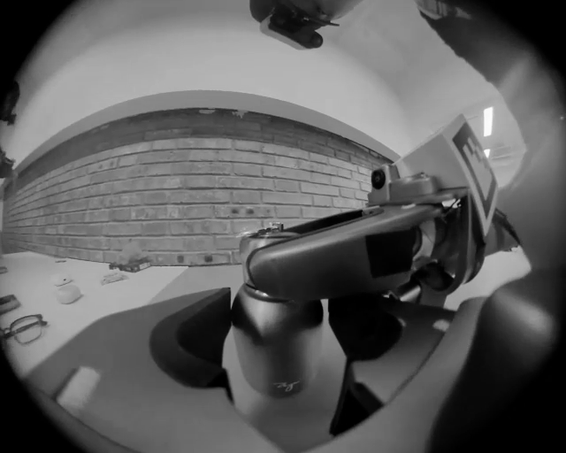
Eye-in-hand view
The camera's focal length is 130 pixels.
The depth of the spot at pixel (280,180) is 55 centimeters.
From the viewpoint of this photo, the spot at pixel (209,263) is 45 centimeters away.
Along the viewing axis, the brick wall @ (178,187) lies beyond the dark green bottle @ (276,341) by 35 centimeters.
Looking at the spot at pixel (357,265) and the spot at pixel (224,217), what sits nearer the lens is the spot at pixel (357,265).
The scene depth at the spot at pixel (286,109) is 47 centimeters.
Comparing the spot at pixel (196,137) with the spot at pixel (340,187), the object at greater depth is the spot at pixel (340,187).
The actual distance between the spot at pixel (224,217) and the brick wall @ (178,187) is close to 22 centimeters.
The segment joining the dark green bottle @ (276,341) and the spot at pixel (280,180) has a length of 56 centimeters.
